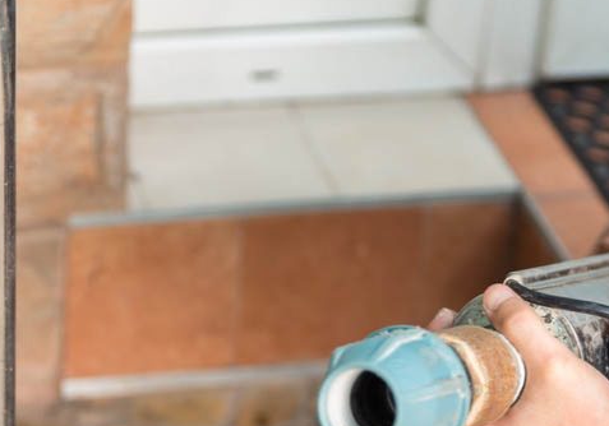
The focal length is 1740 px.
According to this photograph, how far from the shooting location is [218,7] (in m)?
2.33

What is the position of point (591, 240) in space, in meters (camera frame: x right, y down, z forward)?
(0.35, 0.03, 2.12)

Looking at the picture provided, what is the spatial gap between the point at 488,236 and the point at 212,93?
0.42 meters

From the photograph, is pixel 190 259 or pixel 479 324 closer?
pixel 479 324

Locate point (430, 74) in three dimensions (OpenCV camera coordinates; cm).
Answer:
(18, -19, 245)

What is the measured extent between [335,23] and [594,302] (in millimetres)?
1114

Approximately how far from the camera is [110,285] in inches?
83.1

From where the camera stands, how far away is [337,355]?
1119 mm

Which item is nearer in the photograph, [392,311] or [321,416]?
[321,416]

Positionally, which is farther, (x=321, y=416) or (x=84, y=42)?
(x=84, y=42)

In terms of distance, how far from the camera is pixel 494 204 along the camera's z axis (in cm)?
223

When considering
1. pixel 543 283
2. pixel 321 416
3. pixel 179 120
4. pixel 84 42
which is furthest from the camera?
pixel 179 120

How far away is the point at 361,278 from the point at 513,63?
464 mm

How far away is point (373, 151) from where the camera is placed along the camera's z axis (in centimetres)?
231

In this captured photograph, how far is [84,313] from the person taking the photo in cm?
212

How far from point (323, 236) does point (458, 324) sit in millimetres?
875

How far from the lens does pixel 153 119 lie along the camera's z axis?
2.34 metres

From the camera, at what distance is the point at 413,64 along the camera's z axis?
7.99 ft

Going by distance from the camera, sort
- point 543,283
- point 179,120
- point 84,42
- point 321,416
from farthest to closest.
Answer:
point 179,120 → point 84,42 → point 543,283 → point 321,416

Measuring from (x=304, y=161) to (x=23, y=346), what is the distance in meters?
0.44

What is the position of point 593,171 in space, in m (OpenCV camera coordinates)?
(0.38, -0.05, 2.29)

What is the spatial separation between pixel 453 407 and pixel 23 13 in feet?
3.02

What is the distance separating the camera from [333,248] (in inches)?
85.9
